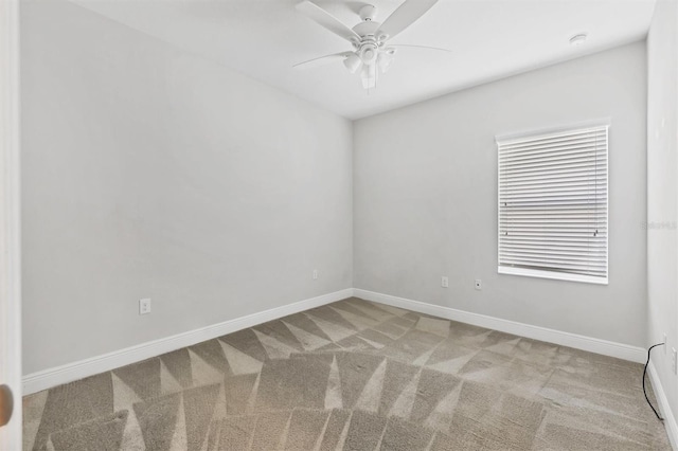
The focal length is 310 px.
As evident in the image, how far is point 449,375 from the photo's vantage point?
7.83 ft

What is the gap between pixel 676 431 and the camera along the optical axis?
1.62 meters

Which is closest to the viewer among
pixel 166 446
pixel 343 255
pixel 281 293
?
pixel 166 446

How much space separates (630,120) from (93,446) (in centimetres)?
438

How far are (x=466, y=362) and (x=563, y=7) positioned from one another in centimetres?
276

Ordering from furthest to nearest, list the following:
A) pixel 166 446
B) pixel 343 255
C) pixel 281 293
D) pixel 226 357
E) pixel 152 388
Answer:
pixel 343 255
pixel 281 293
pixel 226 357
pixel 152 388
pixel 166 446

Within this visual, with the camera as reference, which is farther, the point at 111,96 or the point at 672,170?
the point at 111,96

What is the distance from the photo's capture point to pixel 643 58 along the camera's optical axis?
2.55 m

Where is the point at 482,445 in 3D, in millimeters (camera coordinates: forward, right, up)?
(1667, 769, -1177)

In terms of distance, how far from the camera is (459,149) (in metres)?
3.59

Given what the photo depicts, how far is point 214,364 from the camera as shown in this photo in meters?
2.53

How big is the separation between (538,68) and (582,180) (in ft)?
3.83

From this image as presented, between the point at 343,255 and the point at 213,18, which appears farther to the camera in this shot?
the point at 343,255

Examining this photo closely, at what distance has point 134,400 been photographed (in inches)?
79.8

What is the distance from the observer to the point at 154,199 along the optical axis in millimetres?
2672

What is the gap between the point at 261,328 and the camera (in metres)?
3.31

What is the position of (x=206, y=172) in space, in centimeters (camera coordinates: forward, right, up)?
(301, -129, 52)

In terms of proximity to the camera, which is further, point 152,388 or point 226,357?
point 226,357

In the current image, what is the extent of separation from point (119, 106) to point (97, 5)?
2.26 ft

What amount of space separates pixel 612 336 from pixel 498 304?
0.93 metres

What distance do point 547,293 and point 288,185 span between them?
9.75 ft

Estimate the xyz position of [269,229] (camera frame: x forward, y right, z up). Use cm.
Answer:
(358, -80, -4)

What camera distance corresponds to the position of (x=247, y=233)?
11.1 feet
